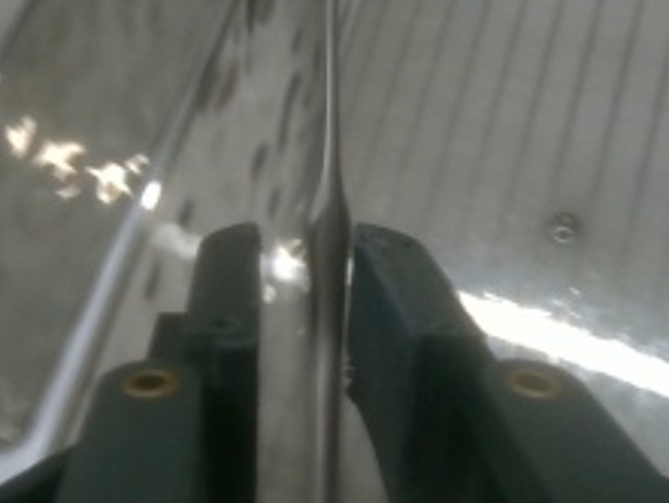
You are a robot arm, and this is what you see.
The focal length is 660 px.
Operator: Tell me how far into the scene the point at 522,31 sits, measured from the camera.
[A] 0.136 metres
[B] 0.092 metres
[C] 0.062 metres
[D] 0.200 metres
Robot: [D]
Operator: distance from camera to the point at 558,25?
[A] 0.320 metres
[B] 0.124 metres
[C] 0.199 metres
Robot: [C]
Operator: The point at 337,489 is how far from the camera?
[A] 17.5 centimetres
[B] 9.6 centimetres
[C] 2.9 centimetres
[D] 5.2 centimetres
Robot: [A]
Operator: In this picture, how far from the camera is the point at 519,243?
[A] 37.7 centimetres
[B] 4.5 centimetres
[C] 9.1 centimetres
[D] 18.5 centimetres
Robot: [D]
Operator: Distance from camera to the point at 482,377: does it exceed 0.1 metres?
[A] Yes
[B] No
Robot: [B]
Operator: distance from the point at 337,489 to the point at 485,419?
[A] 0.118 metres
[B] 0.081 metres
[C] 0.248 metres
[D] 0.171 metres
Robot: [A]
